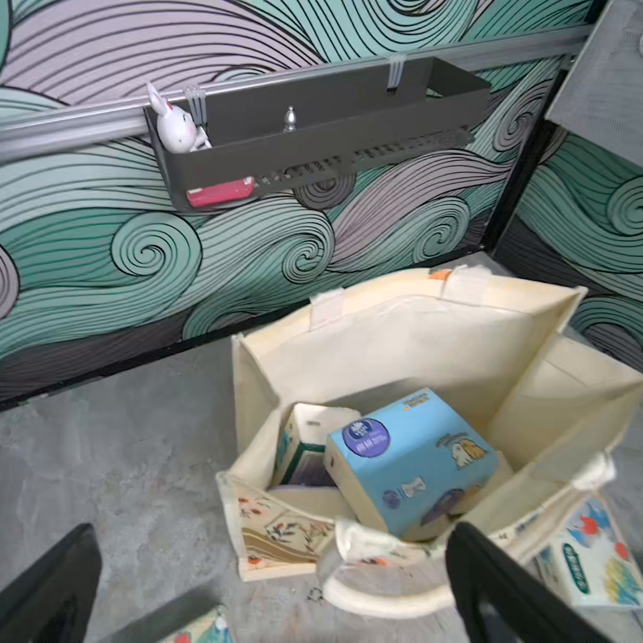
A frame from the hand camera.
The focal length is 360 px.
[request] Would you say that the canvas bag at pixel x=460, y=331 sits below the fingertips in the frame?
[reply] no
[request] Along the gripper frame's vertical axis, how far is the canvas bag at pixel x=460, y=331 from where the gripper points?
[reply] down 91 millimetres
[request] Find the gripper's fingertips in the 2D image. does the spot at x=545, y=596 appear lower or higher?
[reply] lower
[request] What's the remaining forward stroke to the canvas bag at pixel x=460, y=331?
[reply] 285 millimetres
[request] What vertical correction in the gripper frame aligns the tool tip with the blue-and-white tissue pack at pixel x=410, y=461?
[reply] down 174 millimetres
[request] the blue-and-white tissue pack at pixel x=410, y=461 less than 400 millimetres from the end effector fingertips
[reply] yes
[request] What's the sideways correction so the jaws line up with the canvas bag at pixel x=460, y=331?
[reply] right 203 millimetres
